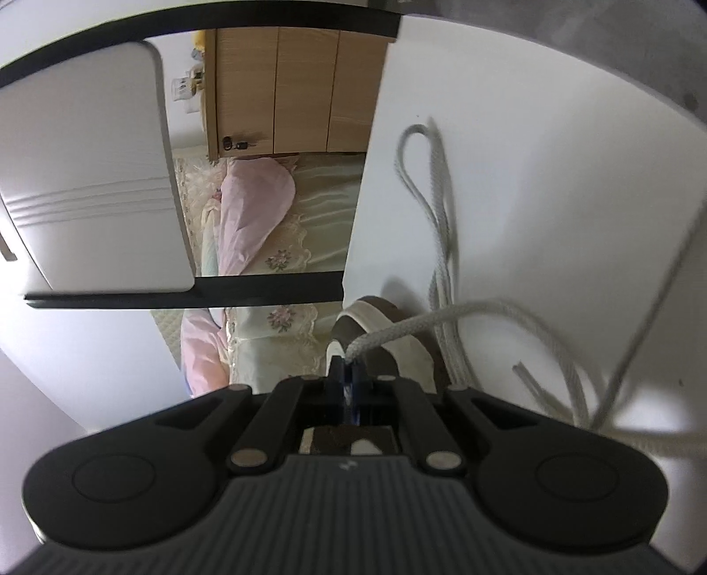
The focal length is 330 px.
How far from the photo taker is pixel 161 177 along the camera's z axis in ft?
0.84

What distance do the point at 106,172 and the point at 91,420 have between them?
325.1 centimetres

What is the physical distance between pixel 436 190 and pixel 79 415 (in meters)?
3.42

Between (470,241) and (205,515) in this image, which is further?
(470,241)

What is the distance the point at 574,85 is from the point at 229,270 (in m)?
0.72

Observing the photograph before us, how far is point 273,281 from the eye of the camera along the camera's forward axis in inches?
16.30

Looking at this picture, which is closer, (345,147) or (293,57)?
(293,57)

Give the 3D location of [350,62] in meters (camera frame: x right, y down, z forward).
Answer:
(0.012, -0.540, 0.669)

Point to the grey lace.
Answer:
(389, 335)

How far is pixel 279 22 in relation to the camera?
0.573ft

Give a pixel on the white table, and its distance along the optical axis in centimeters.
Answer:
[552, 199], 10.4 centimeters

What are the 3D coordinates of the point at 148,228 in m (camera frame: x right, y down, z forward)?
(-0.203, -0.059, 0.294)

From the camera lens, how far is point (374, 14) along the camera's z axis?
0.18 metres

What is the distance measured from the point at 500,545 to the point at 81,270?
453mm

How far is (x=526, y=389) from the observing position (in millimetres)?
124

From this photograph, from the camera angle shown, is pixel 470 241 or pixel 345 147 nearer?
pixel 470 241

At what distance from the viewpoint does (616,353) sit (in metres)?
0.08

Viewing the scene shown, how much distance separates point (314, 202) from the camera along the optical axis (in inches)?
33.11

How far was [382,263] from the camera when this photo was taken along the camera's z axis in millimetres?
275
